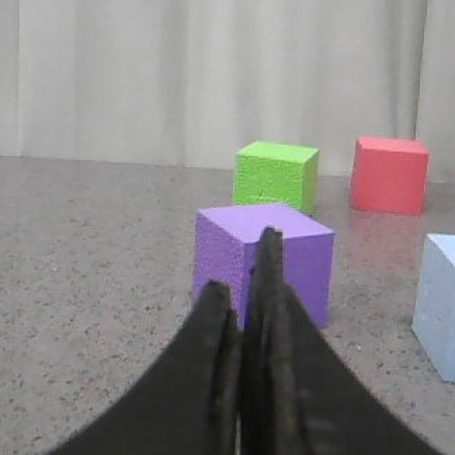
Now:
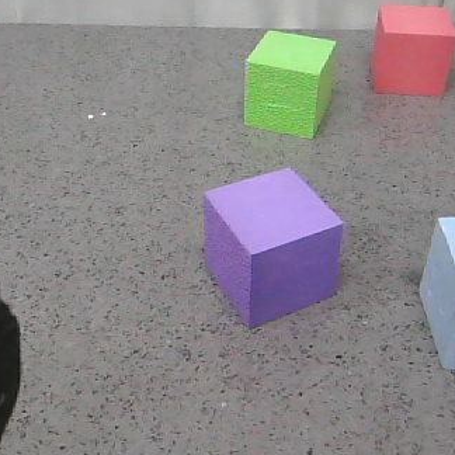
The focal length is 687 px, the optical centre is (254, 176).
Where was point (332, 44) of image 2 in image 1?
[314, 150]
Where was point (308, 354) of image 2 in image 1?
hidden
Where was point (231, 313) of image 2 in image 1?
hidden
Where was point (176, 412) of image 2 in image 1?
hidden
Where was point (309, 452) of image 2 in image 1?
hidden
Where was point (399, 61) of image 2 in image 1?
[377, 177]
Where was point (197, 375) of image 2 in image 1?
hidden
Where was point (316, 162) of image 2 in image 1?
hidden
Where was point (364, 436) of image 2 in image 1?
hidden
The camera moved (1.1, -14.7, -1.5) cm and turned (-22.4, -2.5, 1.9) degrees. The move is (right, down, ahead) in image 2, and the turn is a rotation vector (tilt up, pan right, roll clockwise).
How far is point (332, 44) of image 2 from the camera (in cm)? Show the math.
Same point in image 1: (314, 150)
Lens distortion: small
Corrected for the turn = (314, 150) rotated by (22.4, 2.5, -1.9) degrees = (346, -142)
Disparity in y = -142 - 44 = -186 px
Pixels from centre = -142 - 176 = -318 px
Depth = (focal length × move down - pixels from centre × move ahead) / disparity = (687 × (-14.7) - (-318) × (-1.5)) / (-186) = (-10098.9 - 477) / (-186) = -10575.9 / (-186) = 56.9 cm
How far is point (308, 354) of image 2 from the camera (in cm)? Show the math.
Same point in image 1: hidden, so can't triangulate
Estimated depth ≈ 38.7 cm
